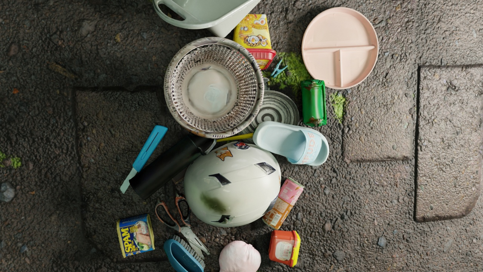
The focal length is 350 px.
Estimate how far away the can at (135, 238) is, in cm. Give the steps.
Opposite edges: (131, 216), (139, 253)
Actual size parallel to the image plane ≈ 10.1 cm
Size in pixels = √((139 - 131)² + (253 - 216)²) = 38 px
Distance = focal length · actual size / size in pixels = 350 · 10.1 / 38 = 93.0 cm
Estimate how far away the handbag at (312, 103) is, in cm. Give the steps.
Opposite edges: (312, 79), (315, 126)
Actual size parallel to the image plane ≈ 12.8 cm
Size in pixels = √((315 - 312)² + (126 - 79)²) = 47 px
Distance = focal length · actual size / size in pixels = 350 · 12.8 / 47 = 95.3 cm
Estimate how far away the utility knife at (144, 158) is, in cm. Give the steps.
Opposite edges: (162, 125), (121, 192)
Actual size parallel to the image plane ≈ 21.3 cm
Size in pixels = √((162 - 121)² + (192 - 125)²) = 79 px
Distance = focal length · actual size / size in pixels = 350 · 21.3 / 79 = 94.4 cm
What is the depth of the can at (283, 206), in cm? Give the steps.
Opposite edges: (296, 181), (269, 226)
Actual size parallel to the image plane ≈ 15.0 cm
Size in pixels = √((296 - 269)² + (226 - 181)²) = 52 px
Distance = focal length · actual size / size in pixels = 350 · 15.0 / 52 = 101.0 cm
